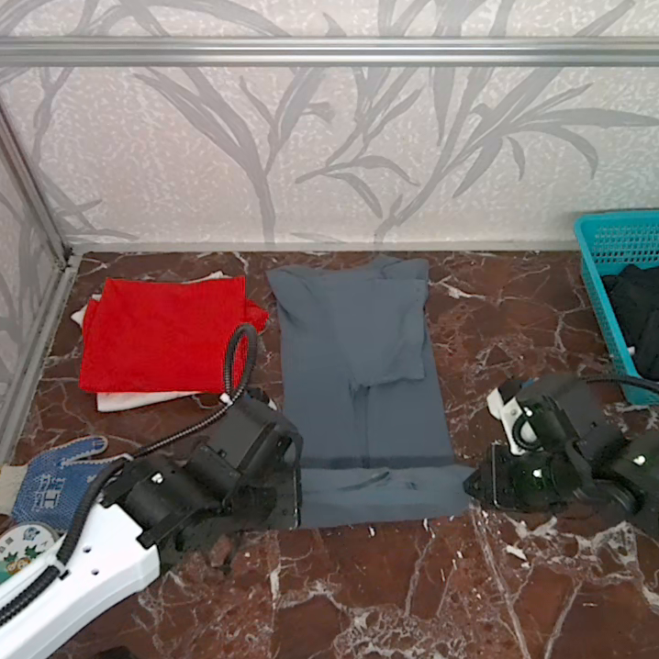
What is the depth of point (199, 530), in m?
0.527
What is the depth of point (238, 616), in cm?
83.4
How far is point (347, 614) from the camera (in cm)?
83.5
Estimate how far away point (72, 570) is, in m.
0.479
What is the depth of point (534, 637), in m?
0.818
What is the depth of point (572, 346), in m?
1.110
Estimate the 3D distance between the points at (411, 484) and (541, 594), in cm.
23.8
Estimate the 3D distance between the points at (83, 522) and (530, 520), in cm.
61.6
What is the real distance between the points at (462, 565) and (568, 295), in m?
0.529
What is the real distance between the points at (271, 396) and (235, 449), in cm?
43.6
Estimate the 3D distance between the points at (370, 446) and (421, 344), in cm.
19.6
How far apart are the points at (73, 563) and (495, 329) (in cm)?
79.4
